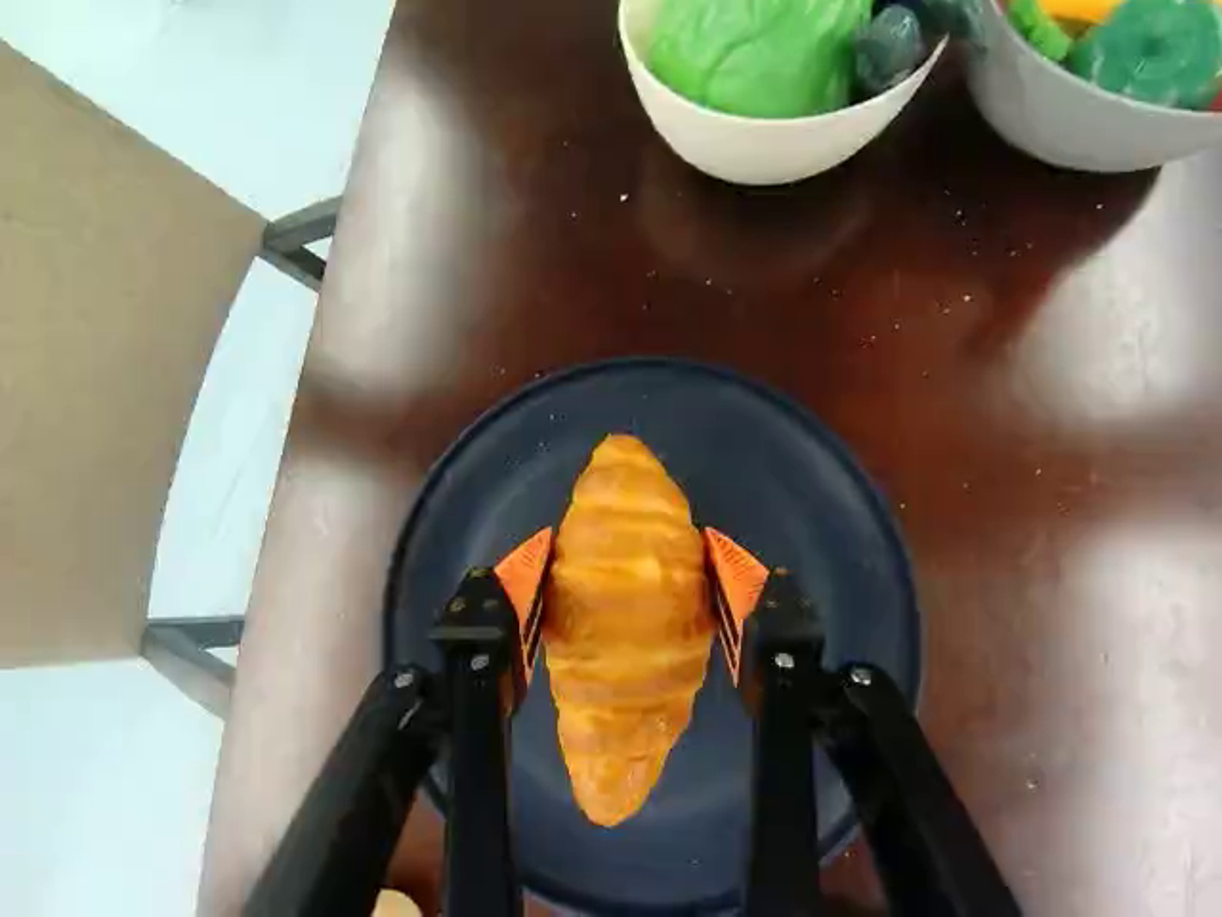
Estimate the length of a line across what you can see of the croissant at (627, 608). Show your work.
Actual size ≈ 14.3 cm
Edge pixels: (627, 436), (627, 816)
Size in pixels = 816 - 436 = 380 px
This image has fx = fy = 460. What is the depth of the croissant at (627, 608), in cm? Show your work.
Distance = focal length × actual size / size in pixels = 460 × 14.3 / 380 = 17.3 cm
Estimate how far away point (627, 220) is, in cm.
28.0
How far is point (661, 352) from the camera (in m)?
0.260
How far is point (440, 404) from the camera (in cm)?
27.1
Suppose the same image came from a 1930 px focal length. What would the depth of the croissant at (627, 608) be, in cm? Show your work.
Distance = focal length × actual size / size in pixels = 1930 × 14.3 / 380 = 72.6 cm
